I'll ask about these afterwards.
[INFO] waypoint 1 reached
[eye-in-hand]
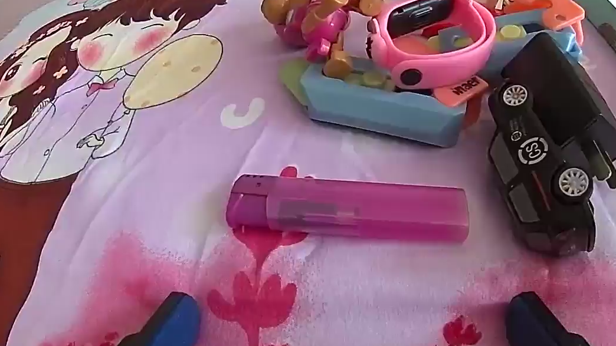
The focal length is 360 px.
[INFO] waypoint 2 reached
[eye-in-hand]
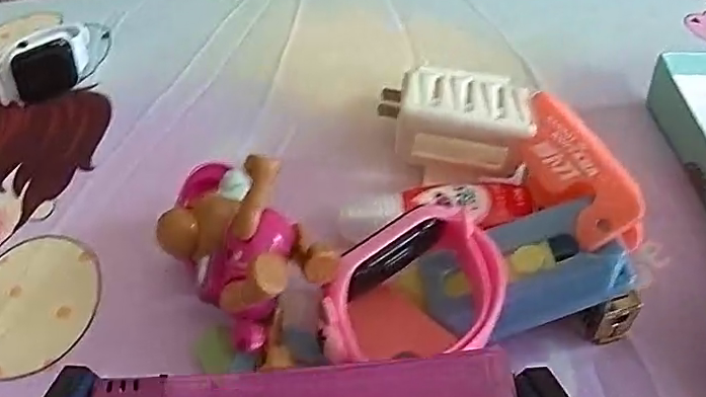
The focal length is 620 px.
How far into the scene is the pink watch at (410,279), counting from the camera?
8.2 inches
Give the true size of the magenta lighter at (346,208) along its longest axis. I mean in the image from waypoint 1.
3.1 inches
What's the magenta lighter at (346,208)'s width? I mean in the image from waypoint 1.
0.7 inches
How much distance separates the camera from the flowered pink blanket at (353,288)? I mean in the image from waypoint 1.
4.2 inches
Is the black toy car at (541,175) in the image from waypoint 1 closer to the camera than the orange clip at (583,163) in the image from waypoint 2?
yep
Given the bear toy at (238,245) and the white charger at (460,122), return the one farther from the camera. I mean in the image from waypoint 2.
the white charger
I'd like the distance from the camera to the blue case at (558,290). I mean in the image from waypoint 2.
7.3 inches
